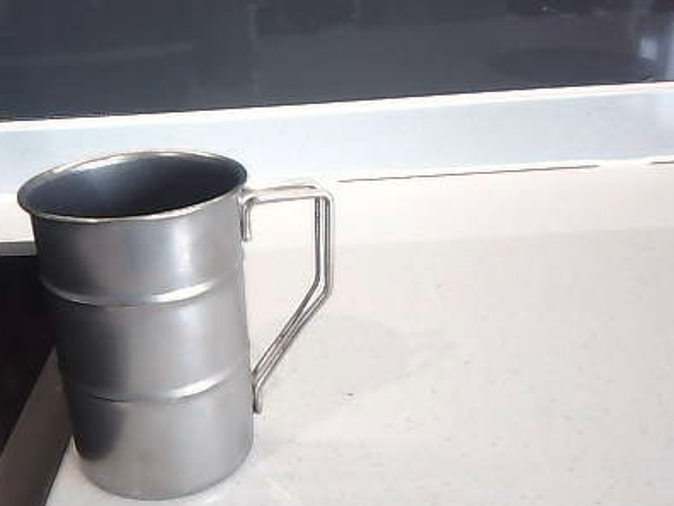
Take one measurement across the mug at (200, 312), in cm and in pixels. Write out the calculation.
Physical size ≈ 11.8 cm
Edge pixels: (163, 152), (237, 465)
Apparent size = sqrt((237 - 163)^2 + (465 - 152)^2) = 322 px
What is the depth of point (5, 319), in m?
0.480
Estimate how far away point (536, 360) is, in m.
0.343
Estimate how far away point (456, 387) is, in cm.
32.6
